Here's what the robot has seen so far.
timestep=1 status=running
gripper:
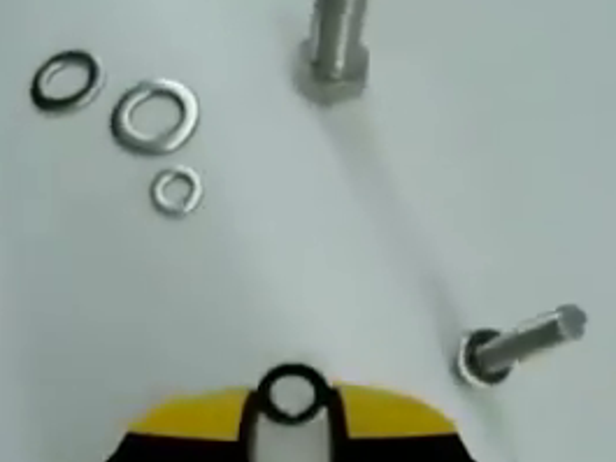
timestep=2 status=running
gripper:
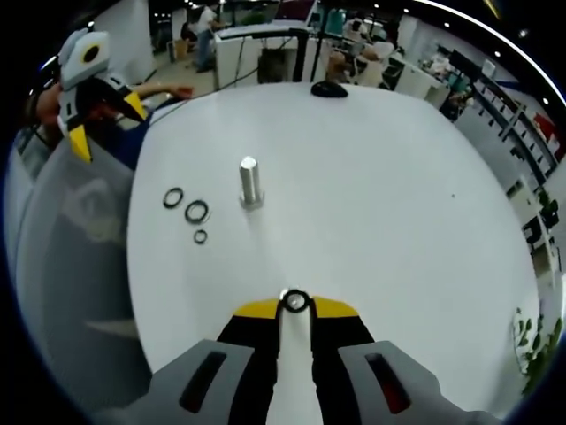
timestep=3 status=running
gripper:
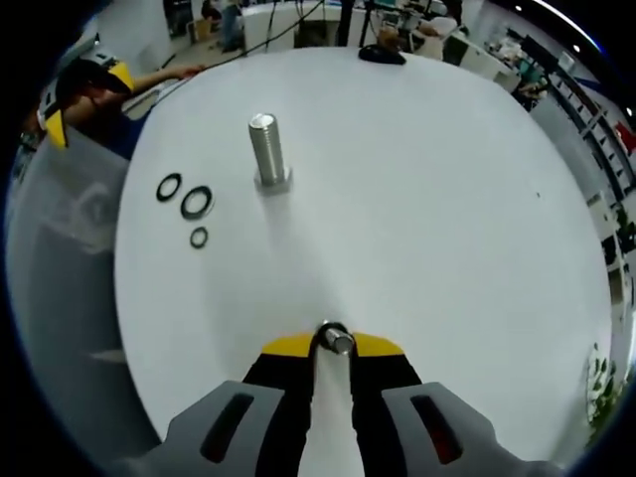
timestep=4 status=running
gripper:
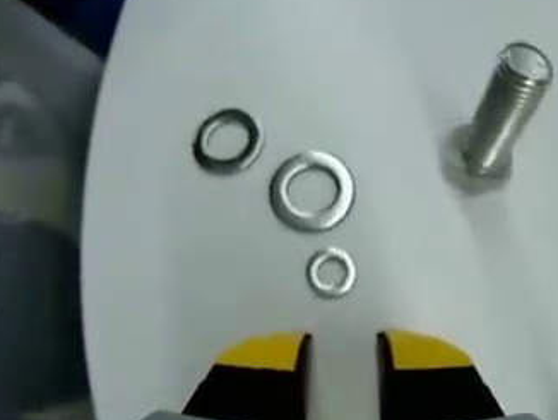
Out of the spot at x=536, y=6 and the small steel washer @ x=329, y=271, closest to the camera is the small steel washer @ x=329, y=271.
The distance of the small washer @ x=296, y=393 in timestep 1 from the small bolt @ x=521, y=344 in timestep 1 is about three inches.
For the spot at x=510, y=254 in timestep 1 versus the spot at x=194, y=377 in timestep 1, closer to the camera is the spot at x=194, y=377 in timestep 1.
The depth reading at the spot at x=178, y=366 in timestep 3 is four inches.
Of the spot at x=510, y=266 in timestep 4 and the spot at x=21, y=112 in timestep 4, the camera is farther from the spot at x=21, y=112 in timestep 4.
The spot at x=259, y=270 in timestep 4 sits six inches from the camera.
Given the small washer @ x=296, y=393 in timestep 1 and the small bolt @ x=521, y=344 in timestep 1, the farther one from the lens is the small washer.
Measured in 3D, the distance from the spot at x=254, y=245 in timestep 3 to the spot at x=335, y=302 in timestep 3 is three inches.
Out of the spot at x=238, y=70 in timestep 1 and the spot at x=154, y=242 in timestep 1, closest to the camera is the spot at x=154, y=242 in timestep 1.
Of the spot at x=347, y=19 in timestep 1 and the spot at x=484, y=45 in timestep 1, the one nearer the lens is the spot at x=347, y=19 in timestep 1.
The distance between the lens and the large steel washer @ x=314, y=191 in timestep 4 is six inches.
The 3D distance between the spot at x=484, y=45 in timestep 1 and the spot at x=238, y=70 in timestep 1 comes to five inches.
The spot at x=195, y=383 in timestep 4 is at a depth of five inches.
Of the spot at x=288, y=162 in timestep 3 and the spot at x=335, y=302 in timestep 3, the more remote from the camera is the spot at x=288, y=162 in timestep 3.
